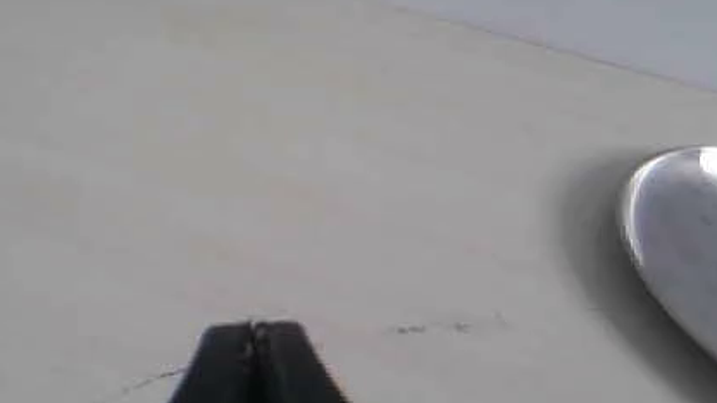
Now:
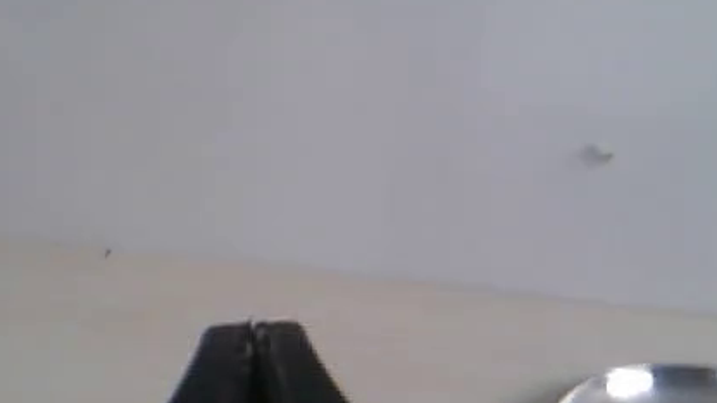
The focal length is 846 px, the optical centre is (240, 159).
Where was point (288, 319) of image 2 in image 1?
[369, 48]
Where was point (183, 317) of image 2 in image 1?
[262, 30]
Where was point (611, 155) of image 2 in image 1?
out of view
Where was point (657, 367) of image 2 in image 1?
out of view
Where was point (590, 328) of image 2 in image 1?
[683, 104]
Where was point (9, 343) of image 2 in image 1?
[85, 25]
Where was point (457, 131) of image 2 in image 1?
out of view
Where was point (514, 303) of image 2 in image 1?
[607, 69]
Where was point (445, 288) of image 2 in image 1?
[537, 44]
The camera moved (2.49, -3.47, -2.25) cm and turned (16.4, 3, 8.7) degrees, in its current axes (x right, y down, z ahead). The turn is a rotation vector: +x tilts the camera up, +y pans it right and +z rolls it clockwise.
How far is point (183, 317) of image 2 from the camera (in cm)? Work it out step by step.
Match in image 1: (262, 30)
Lens distortion: small
Corrected for the turn = (262, 30) rotated by (-16.4, -3, -8.7) degrees = (216, 275)
Disparity in y = 275 - 317 = -42 px
Pixels from centre = 275 - 159 = 116 px
Depth = (focal length * move down - pixels from centre * move ahead) / disparity = (846 * (-3.47) - 116 * (-2.25)) / (-42) = (-2935.62 - (-261)) / (-42) = -2674.62 / (-42) = 63.7 cm
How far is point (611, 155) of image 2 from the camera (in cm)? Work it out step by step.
Match in image 1: out of view, so can't triangulate
Depth by eye ≈ 64.5 cm
